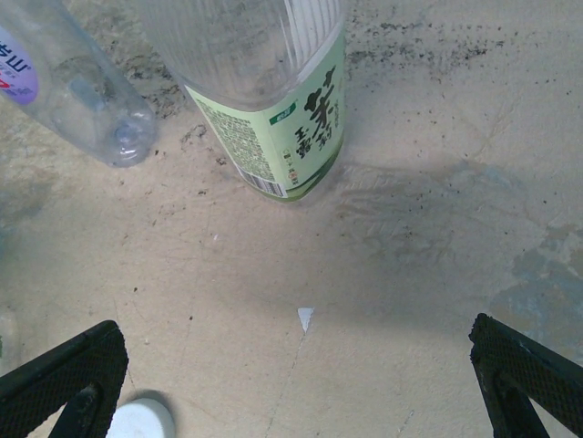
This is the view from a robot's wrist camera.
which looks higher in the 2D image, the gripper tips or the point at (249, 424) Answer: The gripper tips are higher in the 2D image.
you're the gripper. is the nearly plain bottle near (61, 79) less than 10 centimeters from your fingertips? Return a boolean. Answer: False
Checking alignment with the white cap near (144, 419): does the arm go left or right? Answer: Looks like left.
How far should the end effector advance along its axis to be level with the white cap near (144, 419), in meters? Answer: Around 0.050 meters to go.
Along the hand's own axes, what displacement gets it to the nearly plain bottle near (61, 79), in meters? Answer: Move 0.117 meters to the left, 0.052 meters up and 0.116 meters forward.
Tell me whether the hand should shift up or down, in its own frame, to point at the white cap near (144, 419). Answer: For pointing at the white cap near (144, 419), the required vertical shift in the gripper's own frame is down.
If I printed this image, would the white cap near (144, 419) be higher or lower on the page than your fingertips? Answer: The white cap near (144, 419) is lower in the image.
